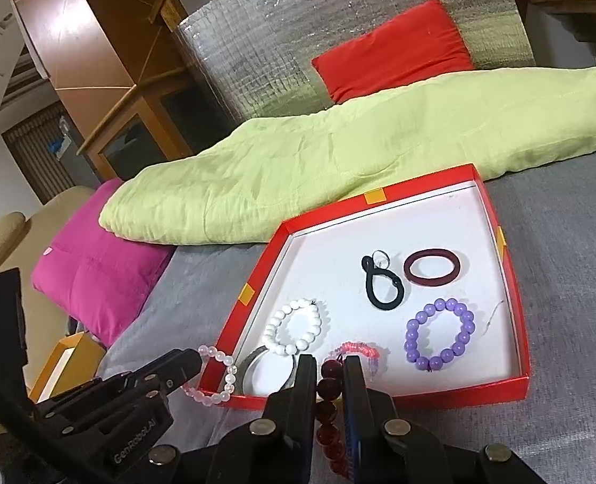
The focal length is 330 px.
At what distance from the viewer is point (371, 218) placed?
389 mm

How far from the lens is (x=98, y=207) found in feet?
2.272

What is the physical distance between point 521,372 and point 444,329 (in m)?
0.071

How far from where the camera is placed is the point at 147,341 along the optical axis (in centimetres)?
45.1

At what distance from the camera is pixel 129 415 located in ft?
0.397

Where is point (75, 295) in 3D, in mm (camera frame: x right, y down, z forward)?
(-465, 94, 557)

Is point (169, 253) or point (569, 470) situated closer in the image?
point (569, 470)

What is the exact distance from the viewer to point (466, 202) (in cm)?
31.9

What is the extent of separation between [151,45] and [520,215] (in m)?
1.182

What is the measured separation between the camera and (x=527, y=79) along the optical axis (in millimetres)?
313

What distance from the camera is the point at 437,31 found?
654 millimetres

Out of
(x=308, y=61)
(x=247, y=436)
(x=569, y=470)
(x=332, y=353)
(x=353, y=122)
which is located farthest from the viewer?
(x=308, y=61)

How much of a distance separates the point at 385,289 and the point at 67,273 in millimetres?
654

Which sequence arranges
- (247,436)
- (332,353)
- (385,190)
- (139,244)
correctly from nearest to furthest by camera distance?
(247,436)
(332,353)
(385,190)
(139,244)

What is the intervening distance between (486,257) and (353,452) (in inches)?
9.36

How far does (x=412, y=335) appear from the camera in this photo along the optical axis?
221 millimetres

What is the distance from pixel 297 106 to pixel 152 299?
0.742 metres

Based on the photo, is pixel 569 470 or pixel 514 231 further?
pixel 514 231

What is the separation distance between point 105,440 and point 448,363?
205mm

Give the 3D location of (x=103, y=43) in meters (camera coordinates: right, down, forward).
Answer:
(-0.635, -0.655, 0.771)

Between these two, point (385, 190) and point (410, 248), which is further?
point (385, 190)

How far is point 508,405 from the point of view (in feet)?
0.485

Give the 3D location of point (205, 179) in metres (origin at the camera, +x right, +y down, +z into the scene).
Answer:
(-0.163, -0.111, 0.554)
